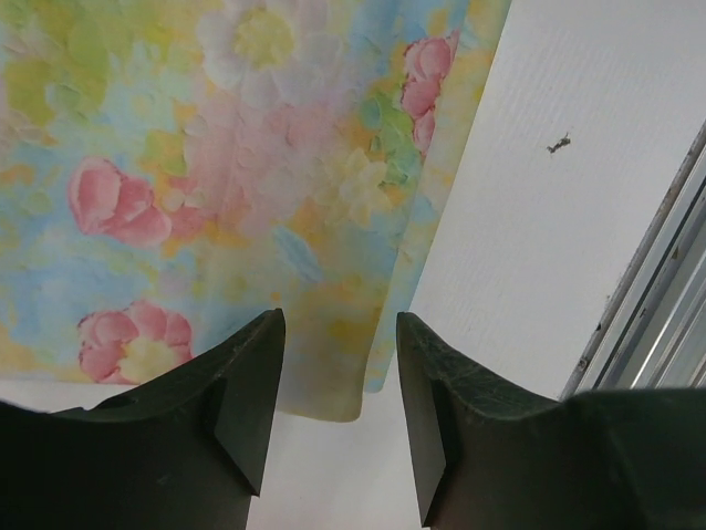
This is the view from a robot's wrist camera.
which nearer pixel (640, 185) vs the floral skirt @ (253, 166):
the floral skirt @ (253, 166)
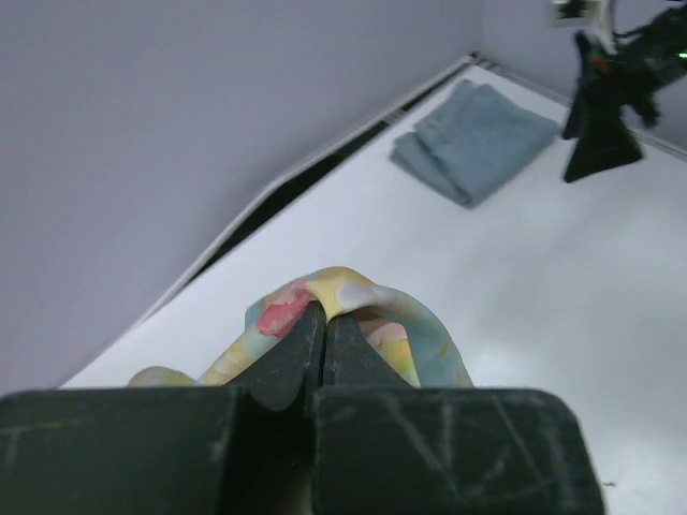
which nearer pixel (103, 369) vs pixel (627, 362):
pixel (627, 362)
